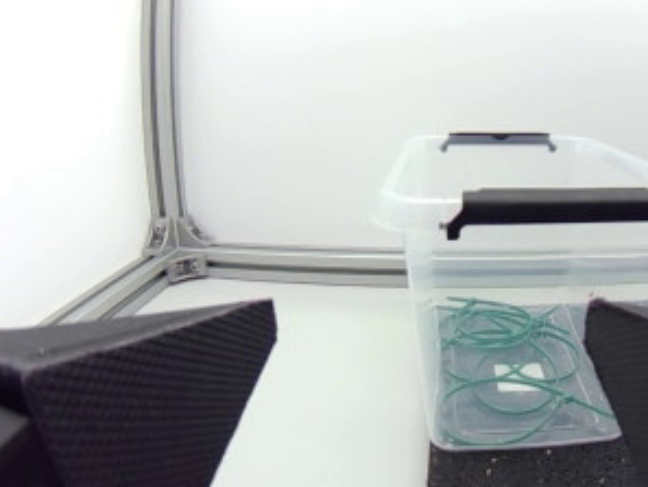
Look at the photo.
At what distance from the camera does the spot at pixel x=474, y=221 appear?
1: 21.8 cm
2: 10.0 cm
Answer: 1
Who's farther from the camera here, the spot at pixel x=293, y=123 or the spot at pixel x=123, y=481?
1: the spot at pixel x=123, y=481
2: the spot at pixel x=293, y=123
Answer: 2
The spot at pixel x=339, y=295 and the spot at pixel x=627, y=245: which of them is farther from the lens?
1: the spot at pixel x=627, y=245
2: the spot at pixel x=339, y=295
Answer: 2
